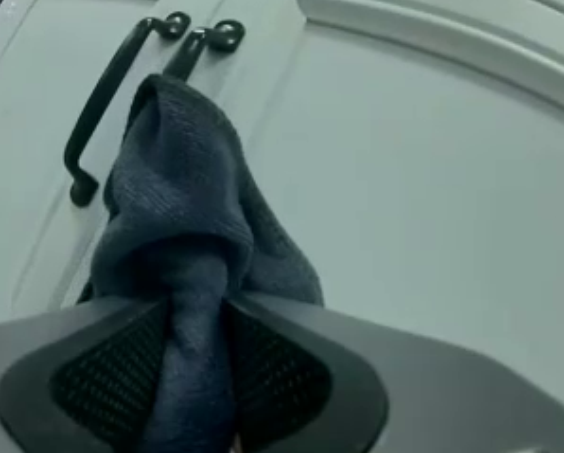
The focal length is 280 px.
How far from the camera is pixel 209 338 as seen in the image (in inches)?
4.04

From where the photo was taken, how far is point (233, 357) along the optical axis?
0.341 ft

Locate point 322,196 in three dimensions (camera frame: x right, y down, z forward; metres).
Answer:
(0.015, -0.011, 0.108)

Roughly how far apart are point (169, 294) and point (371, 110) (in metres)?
0.103

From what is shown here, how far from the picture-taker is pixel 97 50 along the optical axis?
0.130m

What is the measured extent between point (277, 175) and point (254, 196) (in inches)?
0.47

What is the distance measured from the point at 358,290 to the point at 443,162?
0.179 feet

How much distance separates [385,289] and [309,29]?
4.33 inches

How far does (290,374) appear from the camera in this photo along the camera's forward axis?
0.260 ft

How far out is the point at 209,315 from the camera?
10.3cm

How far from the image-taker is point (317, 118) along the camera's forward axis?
4.29 inches

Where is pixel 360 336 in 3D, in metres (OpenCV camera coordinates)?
(0.022, 0.030, 0.082)

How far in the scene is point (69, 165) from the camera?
10.6cm

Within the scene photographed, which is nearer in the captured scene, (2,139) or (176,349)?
(176,349)

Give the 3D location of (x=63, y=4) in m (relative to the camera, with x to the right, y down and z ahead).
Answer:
(-0.177, -0.182, 0.142)

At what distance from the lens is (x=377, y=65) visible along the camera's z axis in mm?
106

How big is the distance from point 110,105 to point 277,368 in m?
0.143

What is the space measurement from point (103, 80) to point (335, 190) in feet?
0.371

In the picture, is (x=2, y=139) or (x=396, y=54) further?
(x=2, y=139)

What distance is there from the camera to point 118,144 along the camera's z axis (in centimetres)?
12.0
